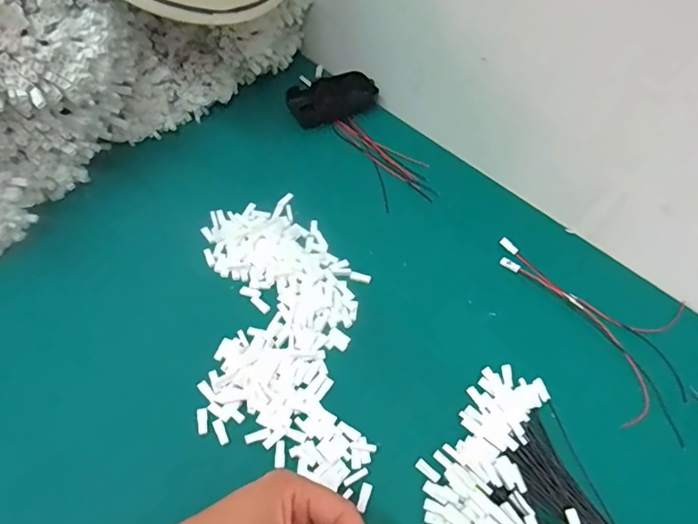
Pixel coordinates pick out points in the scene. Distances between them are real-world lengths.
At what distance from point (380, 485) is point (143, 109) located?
441mm

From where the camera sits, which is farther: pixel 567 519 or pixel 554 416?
pixel 554 416

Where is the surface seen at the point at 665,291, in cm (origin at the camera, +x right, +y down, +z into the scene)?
(31.3, 2.9, 50.0)

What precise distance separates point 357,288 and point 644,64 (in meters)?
0.308

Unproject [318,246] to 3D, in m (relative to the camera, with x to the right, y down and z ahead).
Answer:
(-0.030, -0.015, 0.502)

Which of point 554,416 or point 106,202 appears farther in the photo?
point 106,202

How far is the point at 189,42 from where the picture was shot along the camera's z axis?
1.841ft

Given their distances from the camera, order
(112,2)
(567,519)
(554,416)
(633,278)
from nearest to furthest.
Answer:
(567,519) → (554,416) → (112,2) → (633,278)

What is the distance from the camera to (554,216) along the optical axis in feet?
1.804

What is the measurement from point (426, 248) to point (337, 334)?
134 millimetres

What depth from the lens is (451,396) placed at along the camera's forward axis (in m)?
0.422

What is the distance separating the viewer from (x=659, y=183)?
1.501ft

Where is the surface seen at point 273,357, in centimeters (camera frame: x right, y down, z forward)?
(-6.3, 8.0, 42.5)

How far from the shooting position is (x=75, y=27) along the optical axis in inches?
16.84

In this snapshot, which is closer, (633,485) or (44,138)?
(633,485)

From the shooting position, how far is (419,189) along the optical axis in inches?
22.01

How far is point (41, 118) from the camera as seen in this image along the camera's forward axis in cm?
44.1

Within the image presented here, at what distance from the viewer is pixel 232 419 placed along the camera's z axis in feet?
1.308

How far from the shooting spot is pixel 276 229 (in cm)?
50.1

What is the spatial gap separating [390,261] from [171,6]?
1.003 feet

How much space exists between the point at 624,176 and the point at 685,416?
21.9 centimetres

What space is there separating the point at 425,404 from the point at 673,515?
20.0cm

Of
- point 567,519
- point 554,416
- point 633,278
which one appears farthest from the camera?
point 633,278
